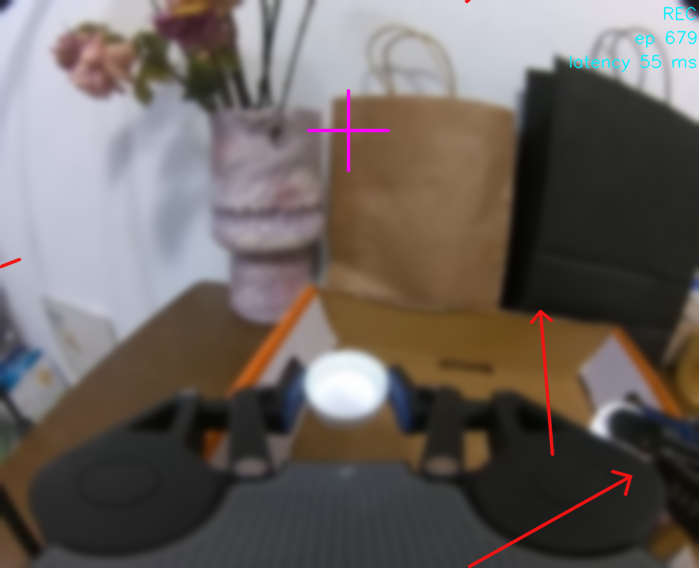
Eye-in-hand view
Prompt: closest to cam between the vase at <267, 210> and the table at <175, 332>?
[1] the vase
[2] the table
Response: [1] the vase

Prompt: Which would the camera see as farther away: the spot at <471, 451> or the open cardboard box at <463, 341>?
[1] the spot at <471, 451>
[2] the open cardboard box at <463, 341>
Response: [2] the open cardboard box at <463, 341>

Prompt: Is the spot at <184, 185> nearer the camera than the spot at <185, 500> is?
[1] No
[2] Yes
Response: [1] No

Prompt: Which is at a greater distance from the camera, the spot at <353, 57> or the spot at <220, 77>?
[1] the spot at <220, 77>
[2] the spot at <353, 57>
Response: [2] the spot at <353, 57>

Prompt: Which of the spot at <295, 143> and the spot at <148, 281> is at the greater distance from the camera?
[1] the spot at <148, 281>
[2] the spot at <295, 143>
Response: [1] the spot at <148, 281>

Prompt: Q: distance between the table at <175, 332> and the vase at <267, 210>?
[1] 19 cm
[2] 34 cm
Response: [1] 19 cm

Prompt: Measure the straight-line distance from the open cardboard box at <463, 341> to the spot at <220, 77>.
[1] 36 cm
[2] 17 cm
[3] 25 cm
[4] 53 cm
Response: [1] 36 cm

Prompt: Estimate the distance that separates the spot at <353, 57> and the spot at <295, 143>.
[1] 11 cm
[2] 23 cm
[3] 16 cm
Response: [3] 16 cm

